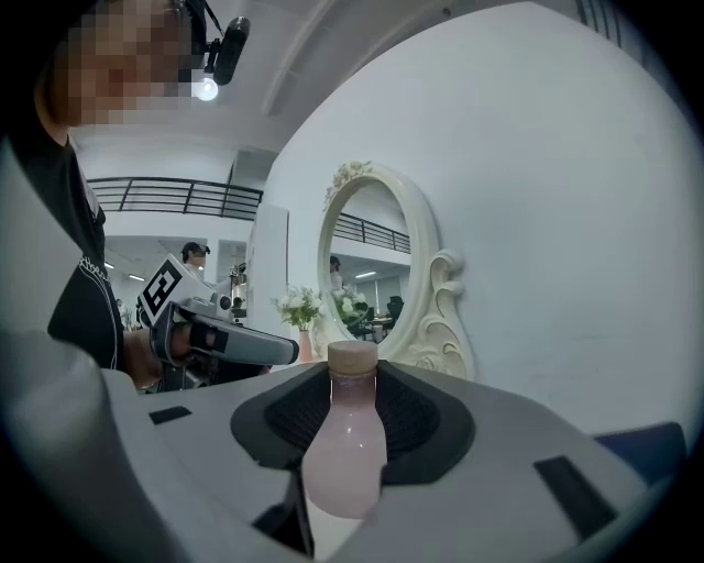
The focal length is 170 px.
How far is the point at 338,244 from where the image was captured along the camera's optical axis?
2.293 ft

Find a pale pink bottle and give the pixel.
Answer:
(344, 440)

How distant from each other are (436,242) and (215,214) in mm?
3966

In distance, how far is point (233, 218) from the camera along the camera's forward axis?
2.748 meters

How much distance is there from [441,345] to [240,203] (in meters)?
4.128

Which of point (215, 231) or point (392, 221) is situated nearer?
point (392, 221)

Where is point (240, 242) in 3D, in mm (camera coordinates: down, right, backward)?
(-715, -2156, -2775)

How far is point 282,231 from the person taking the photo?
4.085ft

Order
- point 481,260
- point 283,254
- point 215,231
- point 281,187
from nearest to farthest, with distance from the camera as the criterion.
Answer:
1. point 481,260
2. point 283,254
3. point 281,187
4. point 215,231

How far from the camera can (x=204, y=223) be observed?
235.1 cm

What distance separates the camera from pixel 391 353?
0.390 meters

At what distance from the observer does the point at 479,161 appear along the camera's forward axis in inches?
10.27

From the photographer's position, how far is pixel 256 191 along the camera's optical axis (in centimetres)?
319.8

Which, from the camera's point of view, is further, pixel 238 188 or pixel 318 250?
pixel 238 188

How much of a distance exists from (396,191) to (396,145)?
0.211 m

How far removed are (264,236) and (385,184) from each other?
1056 millimetres

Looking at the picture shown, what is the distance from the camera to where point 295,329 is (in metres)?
1.074

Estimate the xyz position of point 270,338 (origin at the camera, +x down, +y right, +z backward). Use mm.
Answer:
(55, -79, -143)
